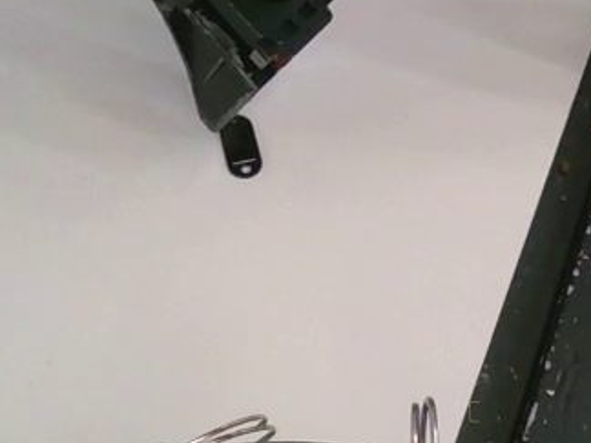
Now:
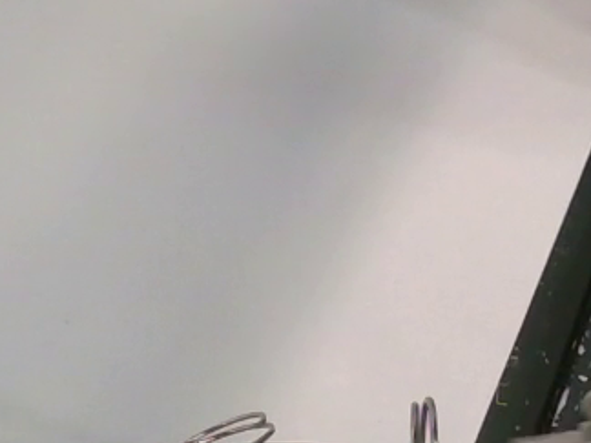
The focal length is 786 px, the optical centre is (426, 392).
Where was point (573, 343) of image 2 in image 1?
[540, 359]
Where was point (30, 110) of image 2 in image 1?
[4, 157]
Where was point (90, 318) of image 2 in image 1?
[71, 357]
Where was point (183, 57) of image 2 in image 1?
[151, 99]
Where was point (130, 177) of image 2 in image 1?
[104, 219]
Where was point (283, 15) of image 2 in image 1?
hidden
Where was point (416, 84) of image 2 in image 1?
[378, 115]
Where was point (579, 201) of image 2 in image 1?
[539, 221]
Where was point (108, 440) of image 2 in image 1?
out of view
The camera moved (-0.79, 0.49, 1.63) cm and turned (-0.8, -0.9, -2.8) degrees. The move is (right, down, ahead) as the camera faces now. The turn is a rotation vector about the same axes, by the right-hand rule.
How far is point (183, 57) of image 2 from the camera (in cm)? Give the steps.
Same point in image 1: (151, 99)
Lens distortion: small
Without the rotation = (151, 99) rotated by (0.8, 0.9, 2.8) degrees = (178, 75)
Parallax in y = 75 − 57 = 18 px
Pixels from centre = 75 − 392 = -317 px
Depth = (focal length × move down − pixels from centre × move ahead) ÷ parallax = (786 × 0.49 − (-317) × 1.63) ÷ 18 = (385.14 − (-516.71)) ÷ 18 = 901.85 ÷ 18 = 50.1 cm
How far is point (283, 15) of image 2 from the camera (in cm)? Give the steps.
Same point in image 1: hidden, so can't triangulate
Depth by eye ≈ 51.4 cm
